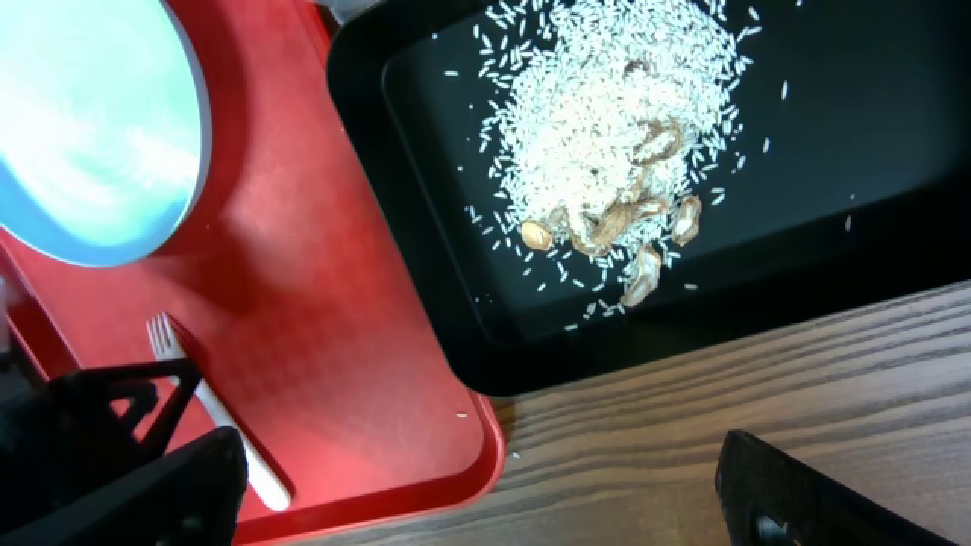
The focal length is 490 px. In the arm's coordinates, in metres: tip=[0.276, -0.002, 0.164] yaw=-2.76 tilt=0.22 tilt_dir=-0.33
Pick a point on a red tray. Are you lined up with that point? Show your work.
Red tray: at (278, 275)
Where the gripper would land: (538, 249)
Gap right in the picture ≈ -0.154 m
Gap up in the picture ≈ -0.024 m
Picture right, in the arm's axes = (cos(yaw), sin(yaw)) = (cos(-2.76), sin(-2.76)) = (-0.928, -0.372)
Picture up, in the arm's axes = (-sin(yaw), cos(yaw)) = (0.372, -0.928)
Move = gap right × picture right + gap up × picture up = -0.154 × (-0.928, -0.372) + (-0.024) × (0.372, -0.928) = (0.134, 0.080) m
New position = tip + move = (0.276, -0.002) + (0.134, 0.080) = (0.410, 0.078) m
Distance to move = √(0.134² + 0.080²) = 0.156 m
Lined up (within 0.02 m)? 0.156 ≥ 0.02, so no
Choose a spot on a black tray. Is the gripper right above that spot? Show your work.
Black tray: at (868, 129)
Where the gripper would land: (538, 249)
Gap right in the picture ≈ 0.142 m
Gap up in the picture ≈ 0.061 m
Picture right, in the arm's axes = (cos(yaw), sin(yaw)) = (cos(-2.76), sin(-2.76)) = (-0.928, -0.372)
Picture up, in the arm's axes = (-sin(yaw), cos(yaw)) = (0.372, -0.928)
Move = gap right × picture right + gap up × picture up = 0.142 × (-0.928, -0.372) + 0.061 × (0.372, -0.928) = (-0.109, -0.109) m
New position = tip + move = (0.276, -0.002) + (-0.109, -0.109) = (0.167, -0.111) m
Distance to move = √((-0.109)² + (-0.109)²) = 0.154 m
Lined up (within 0.02 m)? 0.154 ≥ 0.02, so no
